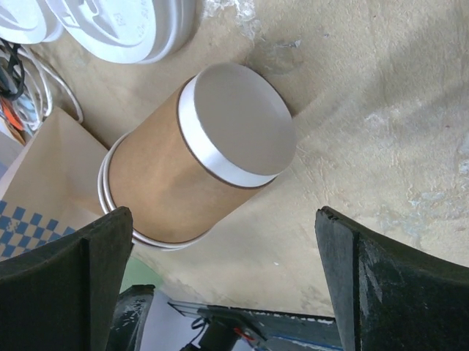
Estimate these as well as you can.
Query: Which way is the paper bag at (41, 204) from the fingertips, left or right, and how far?
Result: Left: 178 mm.
Query: In the direction the gripper is pointing, how far off is the paper bag at (41, 204)?
Result: 92 mm.
